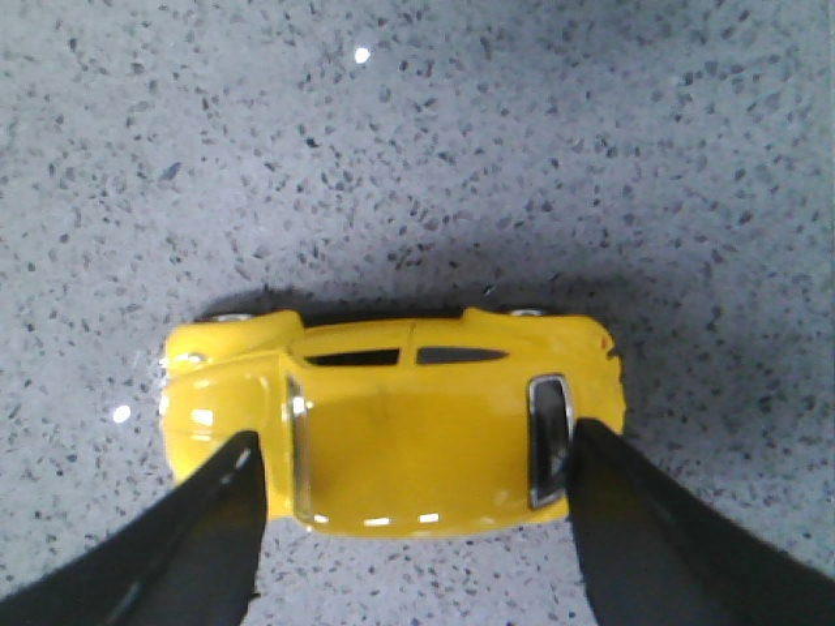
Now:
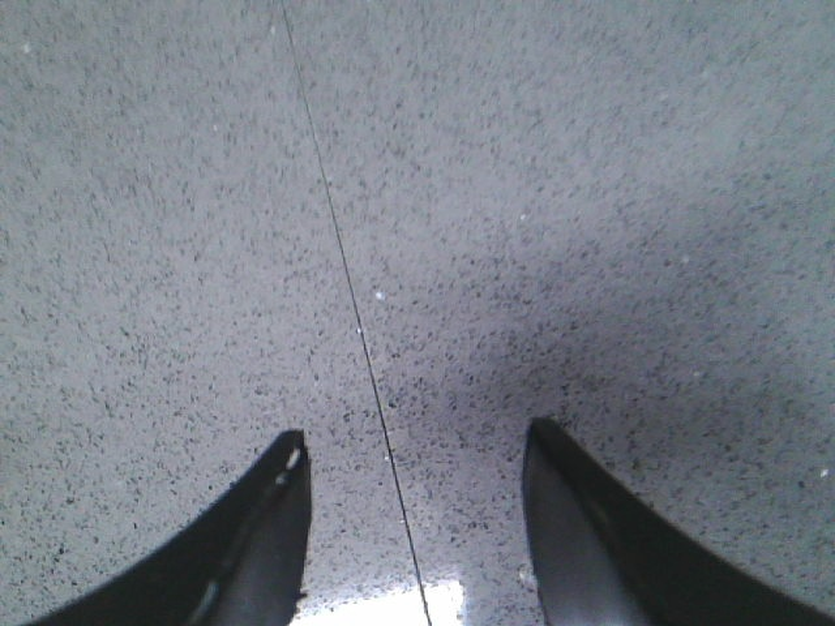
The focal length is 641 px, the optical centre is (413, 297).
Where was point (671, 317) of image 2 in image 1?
out of view
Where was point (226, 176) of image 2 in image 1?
out of view
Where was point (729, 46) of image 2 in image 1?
out of view
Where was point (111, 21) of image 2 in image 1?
out of view
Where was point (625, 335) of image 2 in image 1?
out of view
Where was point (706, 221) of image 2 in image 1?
out of view
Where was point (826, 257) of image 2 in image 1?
out of view
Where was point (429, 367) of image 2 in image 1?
out of view
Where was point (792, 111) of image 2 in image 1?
out of view
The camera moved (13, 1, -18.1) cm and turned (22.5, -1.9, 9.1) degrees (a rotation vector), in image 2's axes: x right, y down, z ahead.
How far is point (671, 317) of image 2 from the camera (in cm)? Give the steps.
Match in image 1: out of view, so can't triangulate
Estimated depth ≈ 31.1 cm
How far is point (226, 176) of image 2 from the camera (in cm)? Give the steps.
Match in image 1: out of view, so can't triangulate
Estimated depth ≈ 35.4 cm
